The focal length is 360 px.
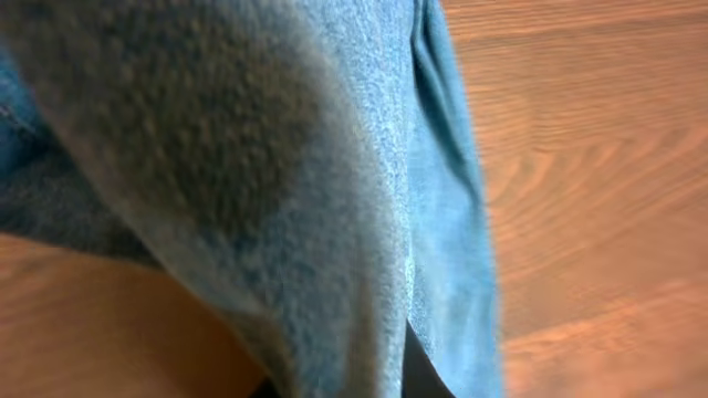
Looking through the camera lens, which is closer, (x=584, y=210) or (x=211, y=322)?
(x=211, y=322)

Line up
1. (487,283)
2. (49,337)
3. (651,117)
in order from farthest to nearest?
(651,117)
(487,283)
(49,337)

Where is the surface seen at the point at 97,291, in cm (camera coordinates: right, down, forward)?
(-14.2, 5.0, 19.6)

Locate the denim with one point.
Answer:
[332, 167]

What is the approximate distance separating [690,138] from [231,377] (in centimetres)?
38.7

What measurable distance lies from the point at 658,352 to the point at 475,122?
0.779ft

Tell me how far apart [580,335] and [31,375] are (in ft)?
1.139

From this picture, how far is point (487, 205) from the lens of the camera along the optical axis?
0.248 m

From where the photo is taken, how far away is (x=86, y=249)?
0.636 ft

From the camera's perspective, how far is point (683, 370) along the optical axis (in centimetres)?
28.7

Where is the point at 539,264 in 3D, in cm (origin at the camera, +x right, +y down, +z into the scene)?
(13.2, 4.7, 25.7)

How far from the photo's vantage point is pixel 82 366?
194 millimetres

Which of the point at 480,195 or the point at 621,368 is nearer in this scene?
the point at 480,195

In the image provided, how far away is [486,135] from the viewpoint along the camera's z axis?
248mm

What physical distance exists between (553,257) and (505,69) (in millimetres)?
140

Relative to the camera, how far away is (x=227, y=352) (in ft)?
0.689

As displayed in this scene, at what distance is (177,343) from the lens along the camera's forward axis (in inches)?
8.05

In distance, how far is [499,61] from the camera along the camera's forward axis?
0.823 ft
